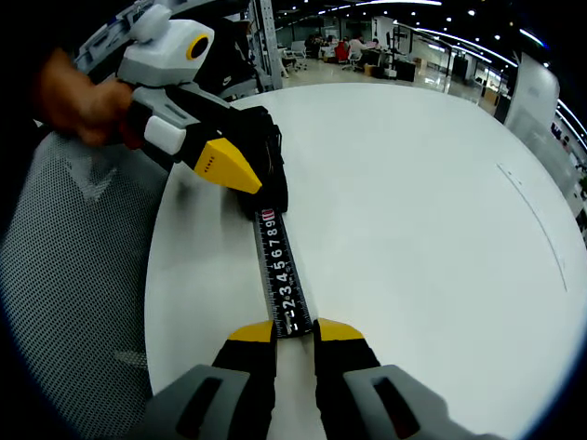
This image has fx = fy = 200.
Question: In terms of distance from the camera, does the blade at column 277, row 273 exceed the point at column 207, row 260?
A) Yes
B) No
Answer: B) No

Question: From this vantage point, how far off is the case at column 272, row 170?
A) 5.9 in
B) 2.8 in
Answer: A) 5.9 in

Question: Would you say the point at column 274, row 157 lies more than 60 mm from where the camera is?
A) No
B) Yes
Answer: B) Yes

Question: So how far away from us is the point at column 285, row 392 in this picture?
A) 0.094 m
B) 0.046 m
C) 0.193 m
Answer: A) 0.094 m

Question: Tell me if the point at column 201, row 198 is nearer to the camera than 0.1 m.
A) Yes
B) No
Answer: B) No

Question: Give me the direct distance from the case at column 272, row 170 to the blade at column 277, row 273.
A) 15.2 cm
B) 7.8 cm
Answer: B) 7.8 cm

